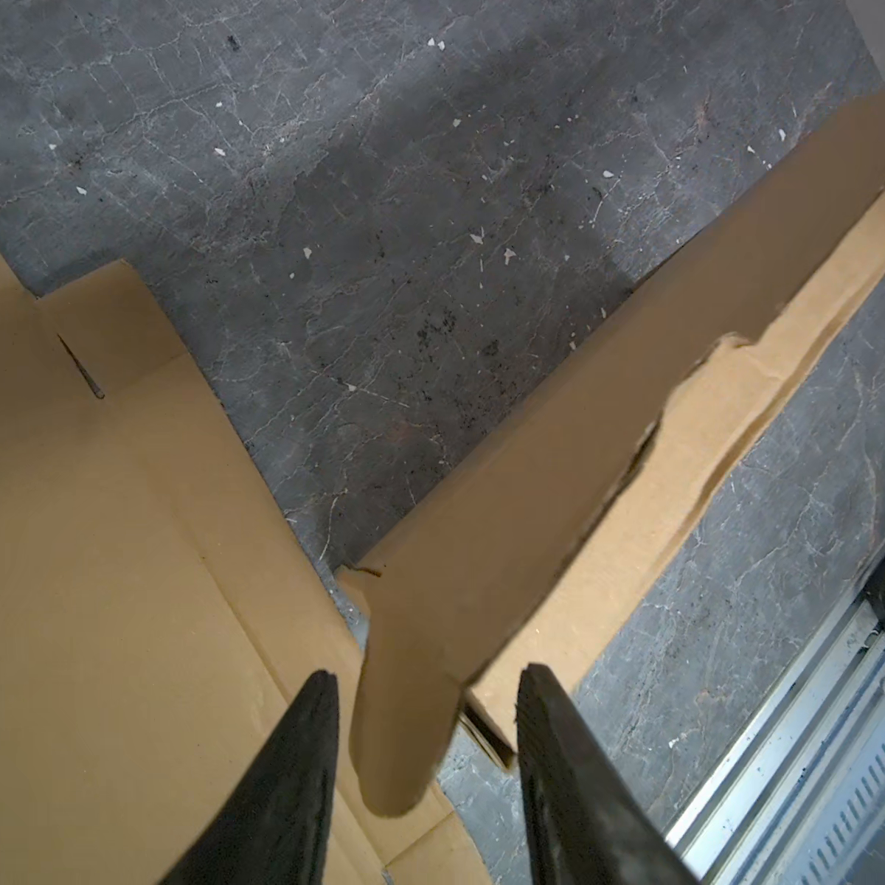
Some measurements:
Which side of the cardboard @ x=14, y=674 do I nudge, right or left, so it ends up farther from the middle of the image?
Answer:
right
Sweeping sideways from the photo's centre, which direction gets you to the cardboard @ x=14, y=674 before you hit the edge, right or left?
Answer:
left
